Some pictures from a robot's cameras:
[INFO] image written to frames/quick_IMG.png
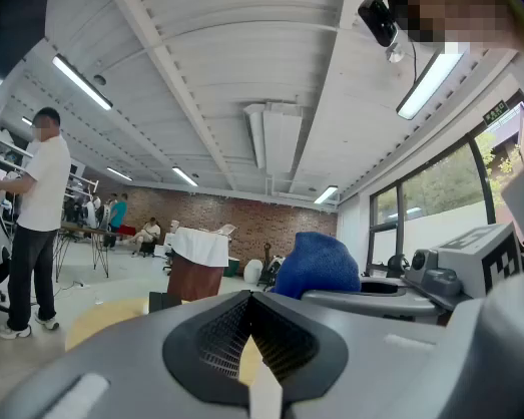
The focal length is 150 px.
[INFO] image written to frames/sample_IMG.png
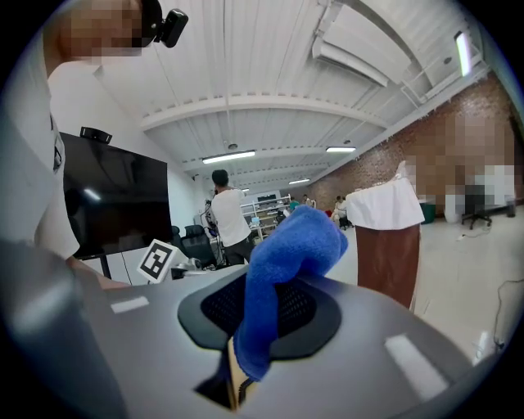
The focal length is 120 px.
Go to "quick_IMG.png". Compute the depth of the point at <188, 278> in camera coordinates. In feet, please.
3.2 ft.
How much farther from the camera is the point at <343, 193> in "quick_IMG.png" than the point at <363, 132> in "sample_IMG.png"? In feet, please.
4.7 ft.
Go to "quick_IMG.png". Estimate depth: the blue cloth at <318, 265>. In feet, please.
0.4 ft.
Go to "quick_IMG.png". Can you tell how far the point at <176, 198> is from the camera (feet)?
16.2 ft.
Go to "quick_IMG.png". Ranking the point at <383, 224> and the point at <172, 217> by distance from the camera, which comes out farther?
The point at <172, 217>.
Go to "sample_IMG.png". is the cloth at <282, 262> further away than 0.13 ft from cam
Yes.
